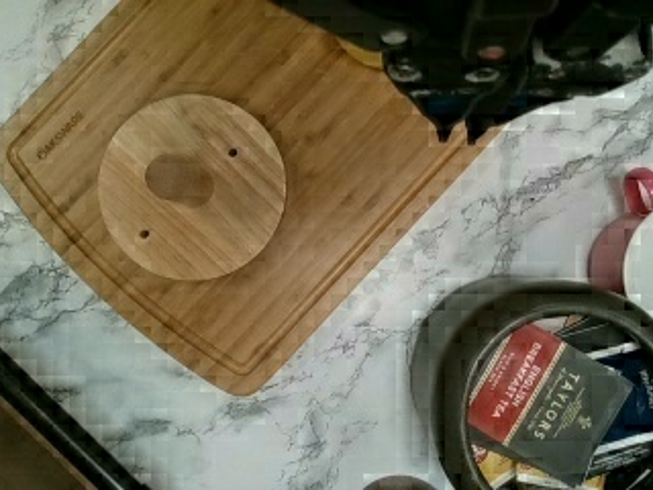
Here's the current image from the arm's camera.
pixel 337,262 depth from viewpoint (mm): 506
range pixel 256,150 to pixel 337,262 (mm): 109
measured depth of pixel 605,145 (mm): 521
estimated 3D distance, pixel 605,145 to pixel 62,313 (mm): 472
camera depth of pixel 256,150 (mm): 483
estimated depth of pixel 96,213 (mm): 511
pixel 619,176 camera distance (mm): 521
measured depth of pixel 62,313 (mm): 529
